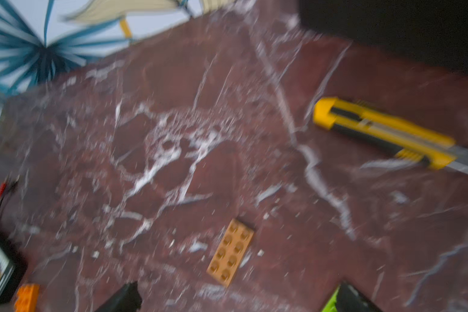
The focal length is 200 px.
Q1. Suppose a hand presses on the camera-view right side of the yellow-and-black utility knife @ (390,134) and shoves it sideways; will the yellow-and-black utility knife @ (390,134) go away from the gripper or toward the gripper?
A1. toward the gripper

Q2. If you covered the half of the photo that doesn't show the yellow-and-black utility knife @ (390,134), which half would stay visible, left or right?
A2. right

